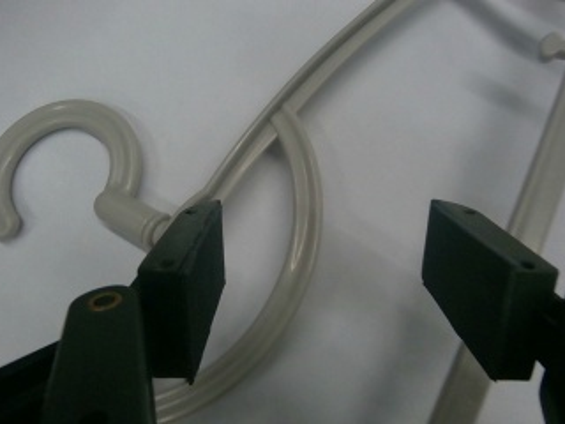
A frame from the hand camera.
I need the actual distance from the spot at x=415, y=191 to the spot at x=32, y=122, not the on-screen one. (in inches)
I get 6.1 inches.
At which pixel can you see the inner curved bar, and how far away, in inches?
x=304, y=230, 5.3 inches
